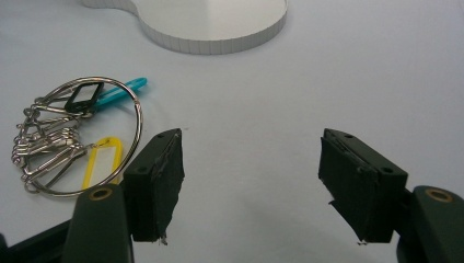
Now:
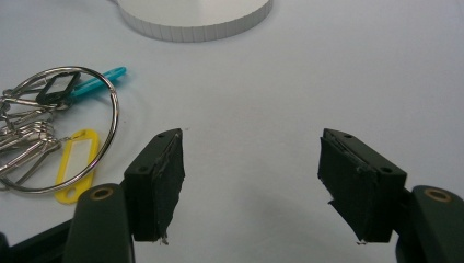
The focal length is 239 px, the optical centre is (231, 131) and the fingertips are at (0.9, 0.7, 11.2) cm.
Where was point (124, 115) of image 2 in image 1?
[145, 124]
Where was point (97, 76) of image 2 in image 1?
[120, 86]
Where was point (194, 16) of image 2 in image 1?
[210, 30]
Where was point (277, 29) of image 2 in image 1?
[290, 43]
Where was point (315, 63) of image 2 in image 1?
[326, 74]
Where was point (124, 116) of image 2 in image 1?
[145, 125]
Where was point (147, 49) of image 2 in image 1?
[166, 61]
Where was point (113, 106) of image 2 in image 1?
[137, 116]
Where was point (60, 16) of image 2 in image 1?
[84, 28]
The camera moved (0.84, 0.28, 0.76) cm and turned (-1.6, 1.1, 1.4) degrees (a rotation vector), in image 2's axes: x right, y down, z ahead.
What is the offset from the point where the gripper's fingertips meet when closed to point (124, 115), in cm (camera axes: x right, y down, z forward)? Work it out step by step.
In image 1: (145, 124)
Lens distortion: small
Without the rotation = (145, 124) rotated by (1.6, -1.1, -1.4) degrees = (139, 119)
Disparity in x = 139 - 124 = 15 px
Pixels from centre = 139 - 231 = -92 px
Depth = (focal length * move right - pixels from centre * move ahead) / disparity = (239 * 0.84 - (-92) * 0.76) / 15 = (200.76 - (-69.92)) / 15 = 270.68 / 15 = 18.0 cm
Right of the camera = (x - centre x) * depth / focal length = (124 - 231) * 18.0 / 239 = -8.1 cm
Down from the camera = (y - centre y) * depth / focal length = (115 - 131) * 18.0 / 239 = -1.2 cm
Offset = (right, down, depth) - fingertips = (-8.1, -1.2, 18.0) - (0.9, 0.7, 11.2) = (-9.0, -1.9, 6.8) cm
If I closed now, would that point be between the fingertips? no
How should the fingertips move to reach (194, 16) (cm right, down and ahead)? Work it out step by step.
In image 1: (210, 30)
Lens distortion: small
Without the rotation = (210, 30) rotated by (1.6, -1.1, -1.4) degrees = (202, 22)
Disparity in x = 202 - 194 = 8 px, too small to triangulate
Estimated depth ~ 22.0 cm
Right of the camera = (x - centre x) * depth / focal length = (194 - 231) * 22.0 / 239 = -3.4 cm
Down from the camera = (y - centre y) * depth / focal length = (16 - 131) * 22.0 / 239 = -10.6 cm
Offset = (right, down, depth) - fingertips = (-3.4, -10.6, 22.0) - (0.9, 0.7, 11.2) = (-4.3, -11.3, 10.8) cm
If I closed now, would that point be between the fingertips? no
